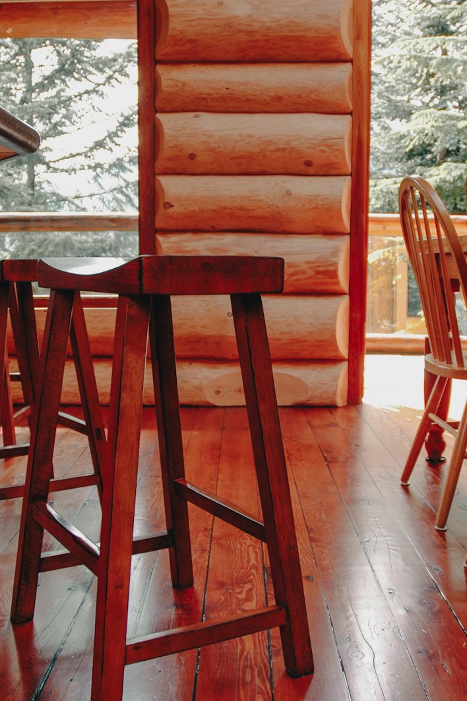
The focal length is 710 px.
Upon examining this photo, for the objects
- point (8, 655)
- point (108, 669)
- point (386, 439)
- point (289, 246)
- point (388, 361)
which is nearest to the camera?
point (108, 669)

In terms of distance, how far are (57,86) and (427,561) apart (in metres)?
3.30

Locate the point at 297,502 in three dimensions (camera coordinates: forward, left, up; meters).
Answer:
(2.28, -0.21, -0.49)

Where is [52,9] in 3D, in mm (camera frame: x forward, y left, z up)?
(3826, 969, 1825)

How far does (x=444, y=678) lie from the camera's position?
51.3 inches

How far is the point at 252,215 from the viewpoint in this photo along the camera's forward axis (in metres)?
3.71

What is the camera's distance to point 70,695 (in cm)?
124

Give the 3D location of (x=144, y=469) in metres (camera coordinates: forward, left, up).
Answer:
(2.63, 0.33, -0.44)

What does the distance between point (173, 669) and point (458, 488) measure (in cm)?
145

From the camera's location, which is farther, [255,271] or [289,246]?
[289,246]

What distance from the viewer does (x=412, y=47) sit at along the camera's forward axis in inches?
187

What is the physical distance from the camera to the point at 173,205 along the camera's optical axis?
3710mm

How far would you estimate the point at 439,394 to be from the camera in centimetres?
238

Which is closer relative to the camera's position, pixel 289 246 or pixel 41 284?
pixel 41 284

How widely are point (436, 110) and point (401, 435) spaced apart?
9.06 ft

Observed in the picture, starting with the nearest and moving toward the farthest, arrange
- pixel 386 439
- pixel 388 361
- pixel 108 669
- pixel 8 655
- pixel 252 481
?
pixel 108 669, pixel 8 655, pixel 252 481, pixel 386 439, pixel 388 361

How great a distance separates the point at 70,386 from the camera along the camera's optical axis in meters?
3.87

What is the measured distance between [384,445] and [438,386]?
2.24 ft

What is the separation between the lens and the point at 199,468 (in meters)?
2.64

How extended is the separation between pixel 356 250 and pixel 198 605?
8.53 feet

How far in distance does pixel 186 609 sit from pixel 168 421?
1.37 ft

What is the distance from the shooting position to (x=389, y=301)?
17.6ft

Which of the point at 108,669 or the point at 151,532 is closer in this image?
the point at 108,669
